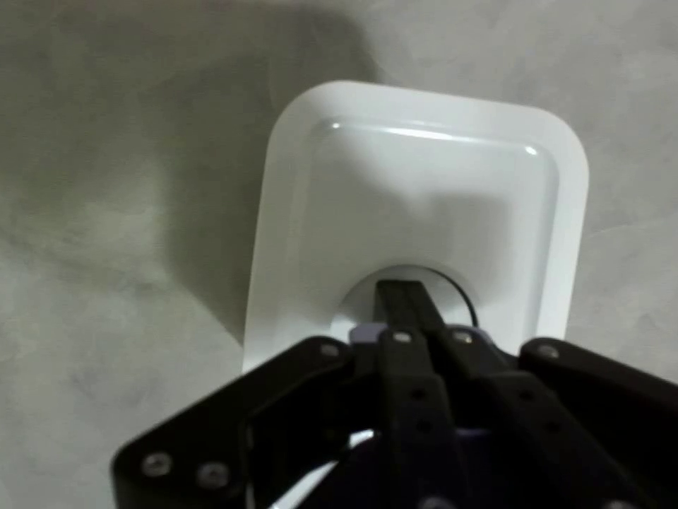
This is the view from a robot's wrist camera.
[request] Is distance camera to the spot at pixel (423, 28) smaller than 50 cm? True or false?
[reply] True.
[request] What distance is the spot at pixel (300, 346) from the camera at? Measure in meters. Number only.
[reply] 0.122
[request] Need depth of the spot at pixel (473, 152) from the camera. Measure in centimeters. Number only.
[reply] 16.3
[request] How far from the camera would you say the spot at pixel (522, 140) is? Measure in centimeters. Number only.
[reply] 16.4
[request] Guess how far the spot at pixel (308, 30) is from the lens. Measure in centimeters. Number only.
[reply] 31.1
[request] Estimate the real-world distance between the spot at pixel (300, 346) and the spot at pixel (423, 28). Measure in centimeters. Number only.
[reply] 26.0
